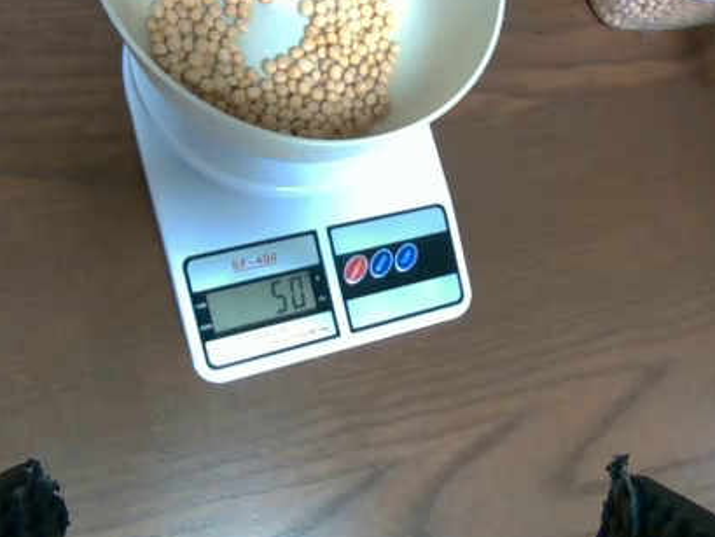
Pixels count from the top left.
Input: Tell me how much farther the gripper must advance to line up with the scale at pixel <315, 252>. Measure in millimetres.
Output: 198
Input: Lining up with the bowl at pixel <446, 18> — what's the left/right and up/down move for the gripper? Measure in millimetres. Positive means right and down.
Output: (51, -76)
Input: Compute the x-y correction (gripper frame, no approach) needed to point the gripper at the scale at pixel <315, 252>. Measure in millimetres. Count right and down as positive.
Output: (-10, 30)
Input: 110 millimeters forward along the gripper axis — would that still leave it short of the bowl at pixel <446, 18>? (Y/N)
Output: Y
